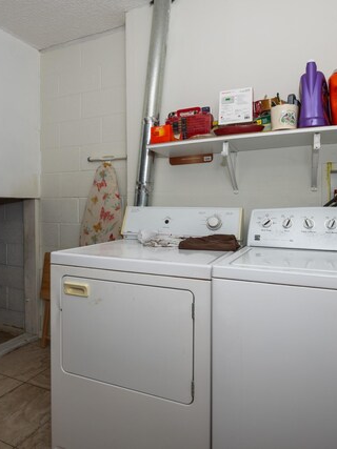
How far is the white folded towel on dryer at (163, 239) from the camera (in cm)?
169.3
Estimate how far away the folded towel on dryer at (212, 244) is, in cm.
148.0
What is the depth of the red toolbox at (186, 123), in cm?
177.5
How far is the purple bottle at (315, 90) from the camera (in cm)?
146.3
